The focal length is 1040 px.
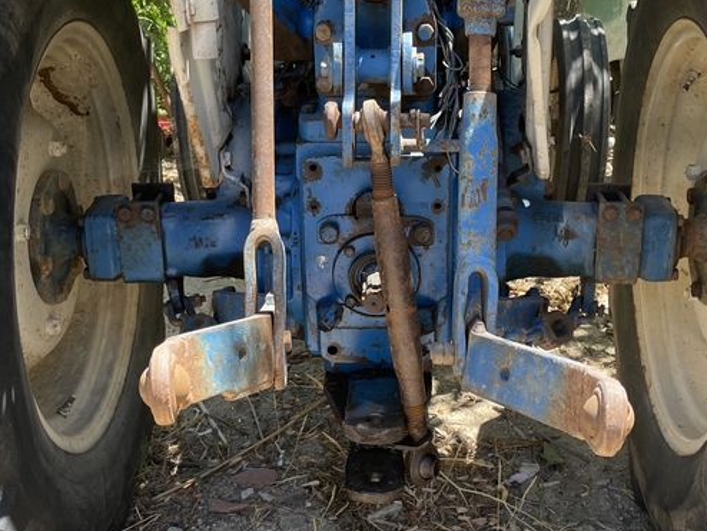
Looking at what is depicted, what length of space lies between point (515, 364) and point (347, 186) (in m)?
0.61

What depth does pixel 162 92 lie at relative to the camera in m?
4.56

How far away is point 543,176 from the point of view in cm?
211

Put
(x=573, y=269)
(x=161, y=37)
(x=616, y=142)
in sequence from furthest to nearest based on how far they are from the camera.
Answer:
1. (x=161, y=37)
2. (x=616, y=142)
3. (x=573, y=269)

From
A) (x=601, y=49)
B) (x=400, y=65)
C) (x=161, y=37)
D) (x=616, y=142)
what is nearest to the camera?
(x=400, y=65)

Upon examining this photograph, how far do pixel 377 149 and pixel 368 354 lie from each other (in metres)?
0.56

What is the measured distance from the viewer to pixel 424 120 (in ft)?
6.05

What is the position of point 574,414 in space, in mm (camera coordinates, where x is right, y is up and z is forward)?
(324, -218, 1529)

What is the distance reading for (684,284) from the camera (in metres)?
2.56

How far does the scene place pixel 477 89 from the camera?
5.95 ft

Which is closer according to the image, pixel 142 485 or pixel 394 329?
pixel 394 329

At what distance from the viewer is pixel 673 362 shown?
2520 mm

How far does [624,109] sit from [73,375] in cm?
153

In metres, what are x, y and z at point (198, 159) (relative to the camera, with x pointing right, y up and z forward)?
(-0.32, 0.22, 2.16)

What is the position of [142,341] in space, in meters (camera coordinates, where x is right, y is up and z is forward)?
(-0.55, -0.20, 2.73)

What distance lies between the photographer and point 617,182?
2.58 meters

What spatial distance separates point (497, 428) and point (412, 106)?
117 cm

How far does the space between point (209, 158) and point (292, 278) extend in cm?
30

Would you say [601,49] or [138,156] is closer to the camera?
[138,156]

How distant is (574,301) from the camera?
2498mm

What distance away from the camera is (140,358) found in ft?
8.88

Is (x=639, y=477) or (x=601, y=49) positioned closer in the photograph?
(x=639, y=477)

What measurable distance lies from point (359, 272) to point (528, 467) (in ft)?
3.12
